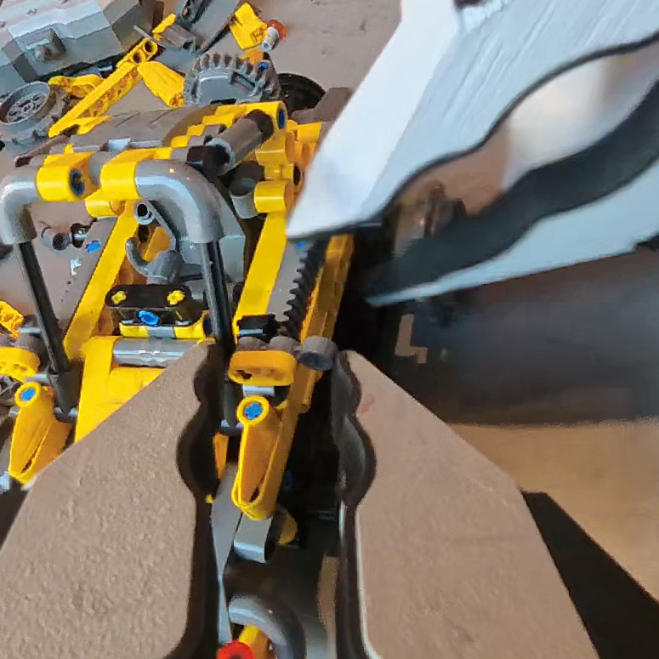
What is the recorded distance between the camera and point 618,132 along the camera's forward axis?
0.155m

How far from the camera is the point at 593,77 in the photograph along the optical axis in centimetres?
17.4

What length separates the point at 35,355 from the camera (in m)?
0.168

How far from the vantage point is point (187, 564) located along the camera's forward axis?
0.257 feet

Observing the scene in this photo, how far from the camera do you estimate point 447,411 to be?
0.197m

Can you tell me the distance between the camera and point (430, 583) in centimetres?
7.8
